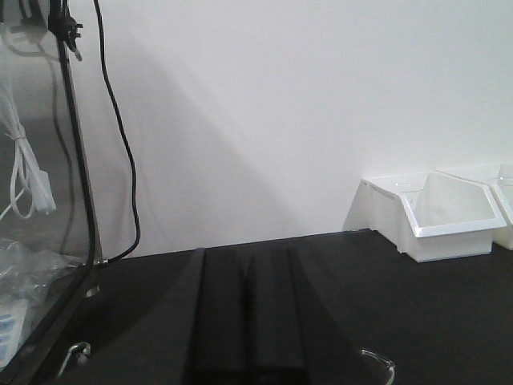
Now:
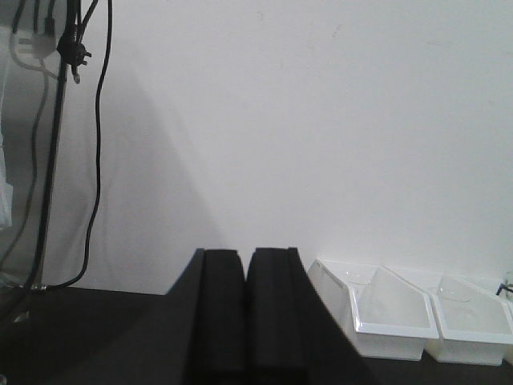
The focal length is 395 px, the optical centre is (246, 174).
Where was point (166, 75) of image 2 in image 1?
[165, 30]
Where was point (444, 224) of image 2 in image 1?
[493, 111]
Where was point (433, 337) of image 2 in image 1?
[500, 226]
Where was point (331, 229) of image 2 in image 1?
[371, 145]
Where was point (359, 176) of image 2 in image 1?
[389, 83]
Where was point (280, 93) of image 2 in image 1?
[285, 16]
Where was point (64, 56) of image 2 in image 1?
[58, 34]
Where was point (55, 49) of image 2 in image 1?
[47, 29]
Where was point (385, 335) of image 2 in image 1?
[448, 235]
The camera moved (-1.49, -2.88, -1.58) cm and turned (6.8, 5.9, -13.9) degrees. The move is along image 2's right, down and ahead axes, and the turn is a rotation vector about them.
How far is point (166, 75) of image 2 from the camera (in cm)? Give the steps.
Same point in image 1: (165, 30)
Lens distortion: small
With the camera's turn undone = (165, 30) rotated by (-6.8, -5.9, 13.9) degrees = (157, 59)
Parallax in y = 59 - 75 = -16 px
Pixels from centre = 59 - 174 = -115 px
Depth = (focal length · move down - pixels from centre · move ahead) / parallax = (395 · (-2.88) - (-115) · (-1.58)) / (-16) = (-1137.6 - 181.7) / (-16) = -1319.3 / (-16) = 82.5 cm
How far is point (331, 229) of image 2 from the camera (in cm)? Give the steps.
Same point in image 1: (371, 145)
Lens distortion: small
With the camera's turn undone = (371, 145) rotated by (-6.8, -5.9, 13.9) degrees = (326, 217)
Parallax in y = 217 - 229 = -12 px
Pixels from centre = 217 - 174 = 43 px
Depth = (focal length · move down - pixels from centre · move ahead) / parallax = (395 · (-2.88) - 43 · (-1.58)) / (-12) = (-1137.6 - (-67.94)) / (-12) = -1069.66 / (-12) = 89.1 cm
